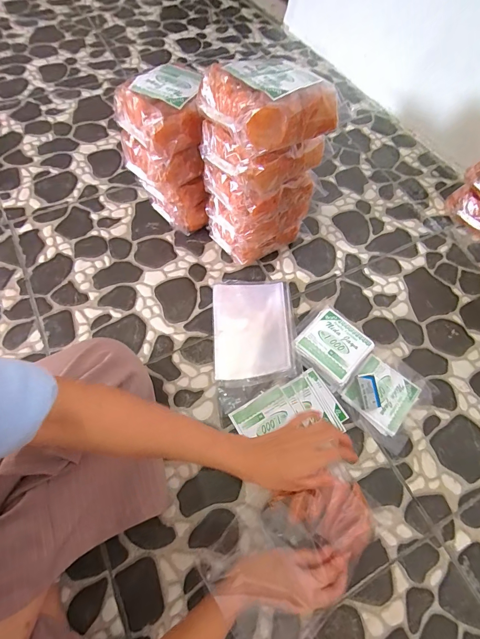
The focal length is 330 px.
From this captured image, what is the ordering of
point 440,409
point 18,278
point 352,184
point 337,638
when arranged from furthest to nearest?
point 352,184
point 18,278
point 440,409
point 337,638

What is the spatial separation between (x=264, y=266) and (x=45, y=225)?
43.4 centimetres

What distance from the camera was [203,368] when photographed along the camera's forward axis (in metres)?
0.535

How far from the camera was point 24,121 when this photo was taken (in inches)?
29.42

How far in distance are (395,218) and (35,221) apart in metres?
0.732

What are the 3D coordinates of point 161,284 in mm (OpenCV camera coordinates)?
(-144, -64, 599)

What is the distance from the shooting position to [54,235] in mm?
630

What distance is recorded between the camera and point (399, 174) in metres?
0.740

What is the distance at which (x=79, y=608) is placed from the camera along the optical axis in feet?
1.278

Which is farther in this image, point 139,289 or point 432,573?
point 139,289

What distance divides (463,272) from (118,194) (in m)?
0.709

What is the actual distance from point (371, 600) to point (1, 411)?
473 mm

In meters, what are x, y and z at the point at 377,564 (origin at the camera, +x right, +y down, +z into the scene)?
(0.179, 0.320, 0.426)

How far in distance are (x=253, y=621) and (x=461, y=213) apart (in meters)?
0.769

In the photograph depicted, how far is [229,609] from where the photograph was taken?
12.98 inches

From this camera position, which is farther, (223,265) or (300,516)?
(223,265)

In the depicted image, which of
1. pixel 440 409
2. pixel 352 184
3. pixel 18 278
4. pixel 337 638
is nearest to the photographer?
pixel 337 638

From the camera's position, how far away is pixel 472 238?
0.663 metres

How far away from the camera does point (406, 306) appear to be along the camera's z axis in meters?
0.597

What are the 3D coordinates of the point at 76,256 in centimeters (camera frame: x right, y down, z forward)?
(-30.8, -11.8, 61.5)

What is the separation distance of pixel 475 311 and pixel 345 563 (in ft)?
1.550

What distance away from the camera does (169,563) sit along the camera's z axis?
0.418 metres

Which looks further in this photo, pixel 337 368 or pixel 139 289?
pixel 139 289
